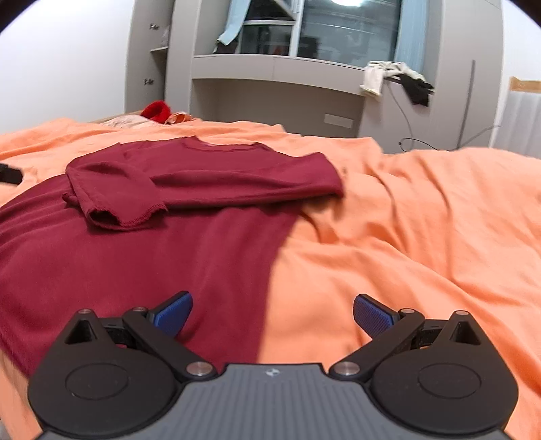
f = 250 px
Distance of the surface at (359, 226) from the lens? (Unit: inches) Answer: 11.1 in
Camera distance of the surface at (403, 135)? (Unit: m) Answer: 1.460 m
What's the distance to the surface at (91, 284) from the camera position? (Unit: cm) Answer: 13.6 cm
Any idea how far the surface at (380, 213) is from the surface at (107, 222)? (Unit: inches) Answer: 11.9 in
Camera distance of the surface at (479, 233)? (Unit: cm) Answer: 25.9 cm
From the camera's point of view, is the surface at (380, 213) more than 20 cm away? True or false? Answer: True
